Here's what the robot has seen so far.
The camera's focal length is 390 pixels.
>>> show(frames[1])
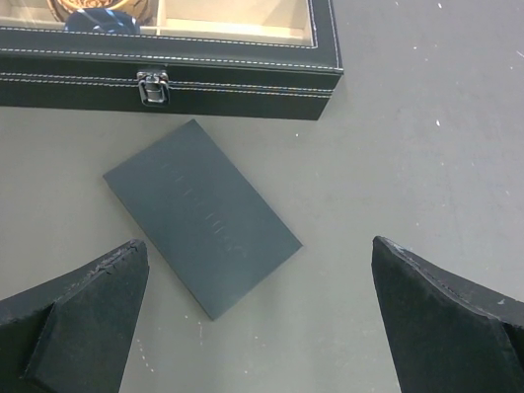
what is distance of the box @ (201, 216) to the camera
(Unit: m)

0.343

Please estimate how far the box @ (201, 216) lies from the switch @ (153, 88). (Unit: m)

0.123

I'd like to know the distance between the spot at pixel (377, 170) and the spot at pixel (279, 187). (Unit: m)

0.107

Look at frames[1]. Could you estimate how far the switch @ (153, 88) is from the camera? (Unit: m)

0.345

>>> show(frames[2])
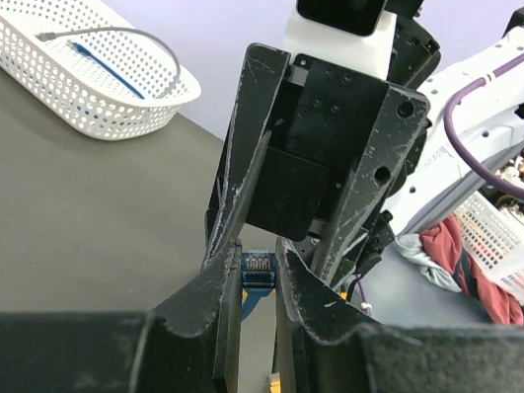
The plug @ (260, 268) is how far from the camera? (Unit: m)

0.130

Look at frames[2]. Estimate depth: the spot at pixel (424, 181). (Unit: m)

0.441

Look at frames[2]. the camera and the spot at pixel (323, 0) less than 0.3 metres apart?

yes

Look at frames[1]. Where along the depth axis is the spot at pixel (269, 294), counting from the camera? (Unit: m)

0.343

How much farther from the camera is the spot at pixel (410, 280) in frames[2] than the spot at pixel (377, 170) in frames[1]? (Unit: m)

0.327

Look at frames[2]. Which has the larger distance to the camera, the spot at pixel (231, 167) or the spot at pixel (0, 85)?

spot at pixel (0, 85)

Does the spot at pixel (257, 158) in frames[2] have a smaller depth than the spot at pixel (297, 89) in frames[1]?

yes

